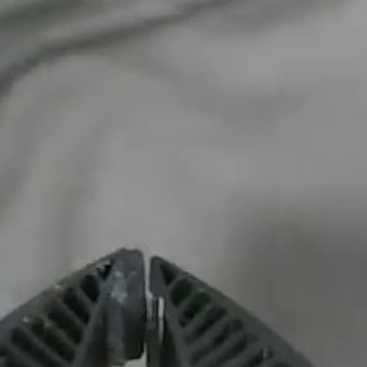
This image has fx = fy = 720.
Between the point at x=72, y=142 and the olive shirt at x=304, y=122, what's the distance? Reply in plain English.
Answer:
About 6.7 cm.
I'm wondering how far the point at x=337, y=109 is from the point at x=107, y=117. Reply in plain English.
Answer:
Approximately 6.7 cm.
Check whether the distance from the camera to the point at x=338, y=299 is below 50 cm. Answer yes or no.
Answer:
yes
Could you estimate how far the olive shirt at x=304, y=122 is from the camera? Reply in plain English.
Answer:
That's 20.8 cm.
